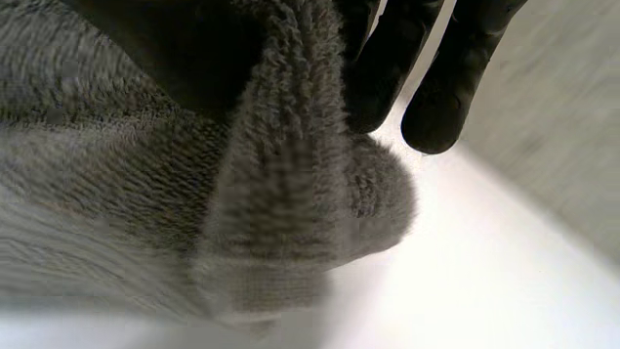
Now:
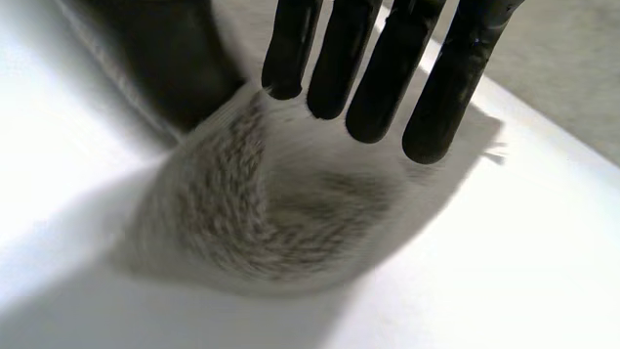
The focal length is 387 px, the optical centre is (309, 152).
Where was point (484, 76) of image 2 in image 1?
[519, 199]
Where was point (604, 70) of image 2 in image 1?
out of view
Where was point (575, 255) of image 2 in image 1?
out of view
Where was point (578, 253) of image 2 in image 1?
out of view
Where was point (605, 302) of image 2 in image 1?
out of view
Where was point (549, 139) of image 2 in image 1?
[594, 286]
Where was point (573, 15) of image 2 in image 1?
[616, 149]
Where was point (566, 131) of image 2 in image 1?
[611, 269]
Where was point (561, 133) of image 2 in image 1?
[606, 272]
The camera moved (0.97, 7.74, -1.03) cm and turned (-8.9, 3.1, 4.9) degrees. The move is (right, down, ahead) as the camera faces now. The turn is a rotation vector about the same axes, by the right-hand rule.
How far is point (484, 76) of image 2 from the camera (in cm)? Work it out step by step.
In image 1: (519, 199)
Lens distortion: small
With the camera's turn undone = (519, 199) rotated by (8.9, -3.1, -4.9) degrees = (493, 122)
Shift in y = 122 - 76 = 46 px
Pixels from centre = 122 - 152 = -30 px
Depth = (focal length * move down - pixels from centre * move ahead) / shift = (387 * 7.74 - (-30) * (-1.03)) / 46 = (2995.38 - 30.9) / 46 = 2964.48 / 46 = 64.4 cm
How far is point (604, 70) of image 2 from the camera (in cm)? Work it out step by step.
In image 1: out of view, so can't triangulate
Depth by eye ≈ 56.4 cm
